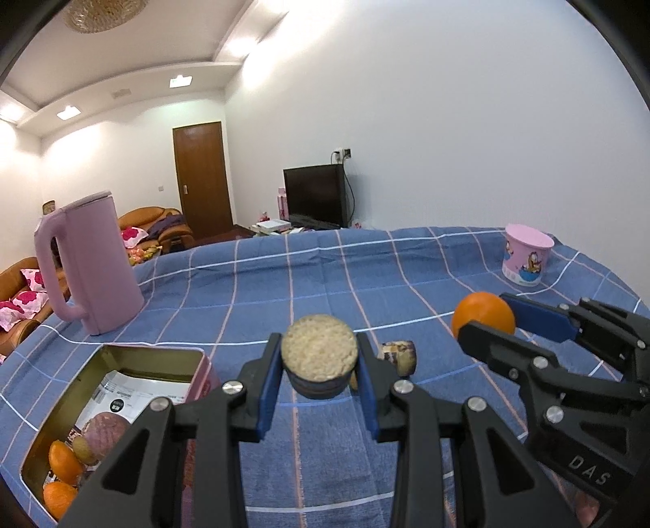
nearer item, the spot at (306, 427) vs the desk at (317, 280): the spot at (306, 427)
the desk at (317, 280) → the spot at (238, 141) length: 378.1 cm
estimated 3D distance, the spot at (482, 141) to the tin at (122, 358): 134.2 cm
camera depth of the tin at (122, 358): 19.8 cm
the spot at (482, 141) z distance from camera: 81.6 cm
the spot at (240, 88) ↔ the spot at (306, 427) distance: 401.7 cm
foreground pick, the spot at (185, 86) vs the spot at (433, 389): the spot at (433, 389)
